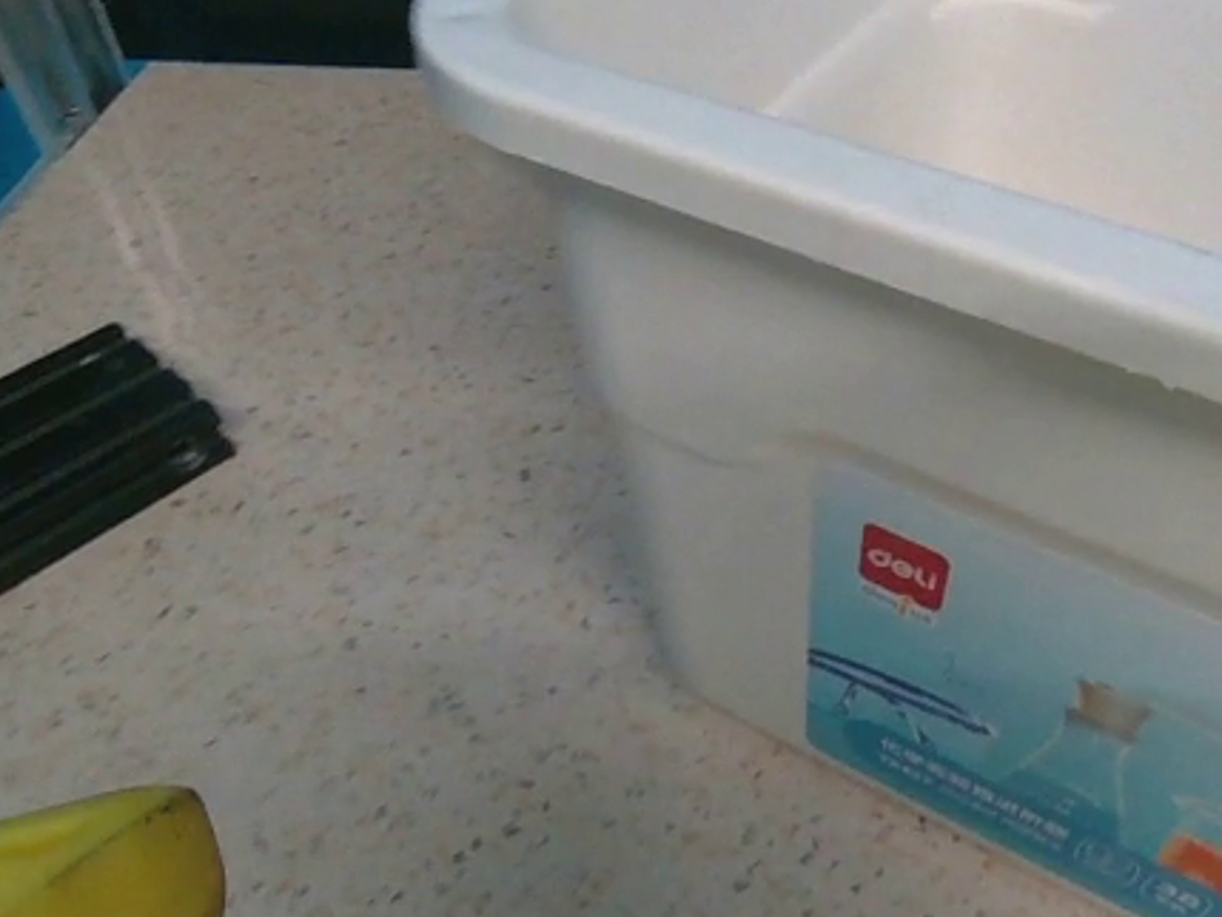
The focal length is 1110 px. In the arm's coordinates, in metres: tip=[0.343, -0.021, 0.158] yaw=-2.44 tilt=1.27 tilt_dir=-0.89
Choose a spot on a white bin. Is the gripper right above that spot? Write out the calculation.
White bin: pixel (1106, 183)
Going straight down, the gripper lands: below the picture
Gap right in the picture ≈ 0.107 m
Gap up in the picture ≈ 0.257 m
Picture right, in the arm's axes = (cos(yaw), sin(yaw)) = (cos(-2.44), sin(-2.44)) = (-0.764, -0.645)
Picture up, in the arm's axes = (-sin(yaw), cos(yaw)) = (0.645, -0.764)
Move = gap right × picture right + gap up × picture up = 0.107 × (-0.764, -0.645) + 0.257 × (0.645, -0.764) = (0.084, -0.265) m
Goal = tip + move = (0.343, -0.021) + (0.084, -0.265) = (0.427, -0.286) m
Length of the move = √(0.084² + (-0.265)²) = 0.278 m
Lined up (within 0.02 m)? 0.278 ≥ 0.02, so no
